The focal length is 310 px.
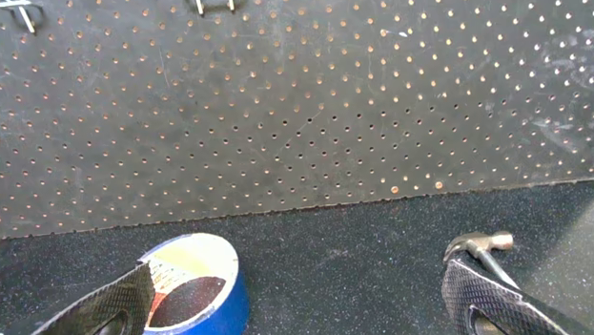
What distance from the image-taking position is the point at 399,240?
0.986 feet

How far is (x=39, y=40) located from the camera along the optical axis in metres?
0.290

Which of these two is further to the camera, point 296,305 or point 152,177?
point 152,177

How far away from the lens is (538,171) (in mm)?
343

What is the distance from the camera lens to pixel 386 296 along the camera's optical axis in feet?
0.813

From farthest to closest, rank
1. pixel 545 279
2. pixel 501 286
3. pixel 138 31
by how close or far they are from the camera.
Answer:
pixel 138 31 → pixel 545 279 → pixel 501 286

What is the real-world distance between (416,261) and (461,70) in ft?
0.619

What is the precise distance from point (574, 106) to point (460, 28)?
15.0 cm

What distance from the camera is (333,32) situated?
289mm

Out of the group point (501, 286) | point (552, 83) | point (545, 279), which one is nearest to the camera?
point (501, 286)

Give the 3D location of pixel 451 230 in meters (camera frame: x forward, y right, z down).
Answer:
(0.303, 0.151, 0.062)

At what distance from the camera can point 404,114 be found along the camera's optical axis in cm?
31.8

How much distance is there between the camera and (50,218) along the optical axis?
36.0cm

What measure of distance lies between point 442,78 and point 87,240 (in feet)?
1.376

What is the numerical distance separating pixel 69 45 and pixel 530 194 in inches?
19.36

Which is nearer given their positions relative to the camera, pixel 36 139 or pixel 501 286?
pixel 501 286

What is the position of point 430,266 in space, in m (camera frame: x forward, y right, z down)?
(0.268, 0.115, 0.086)

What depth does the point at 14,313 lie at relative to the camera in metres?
0.276

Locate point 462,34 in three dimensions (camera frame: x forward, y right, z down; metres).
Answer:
(0.290, 0.155, -0.124)

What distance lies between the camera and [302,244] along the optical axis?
310mm

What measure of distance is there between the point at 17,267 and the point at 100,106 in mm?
192

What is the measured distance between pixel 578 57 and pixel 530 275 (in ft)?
0.708
